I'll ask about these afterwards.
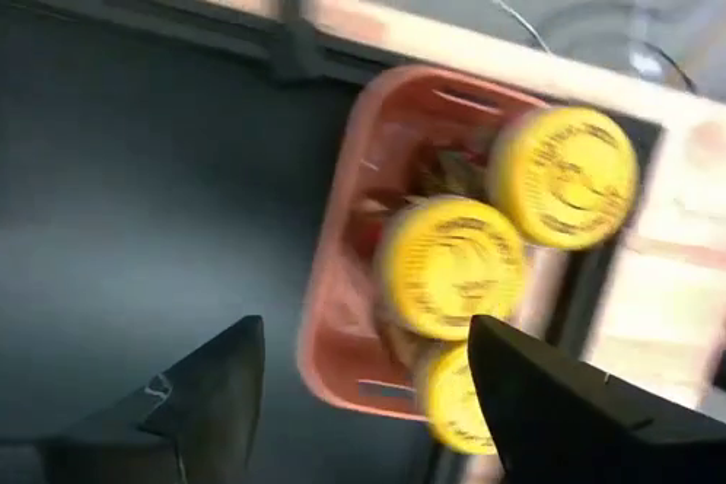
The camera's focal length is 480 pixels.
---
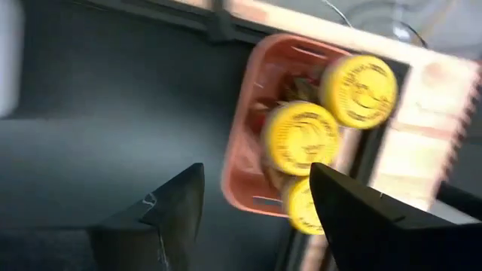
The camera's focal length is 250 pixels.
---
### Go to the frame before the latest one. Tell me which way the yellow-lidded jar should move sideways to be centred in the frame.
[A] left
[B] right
[A] left

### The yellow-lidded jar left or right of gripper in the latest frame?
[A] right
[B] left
[A] right

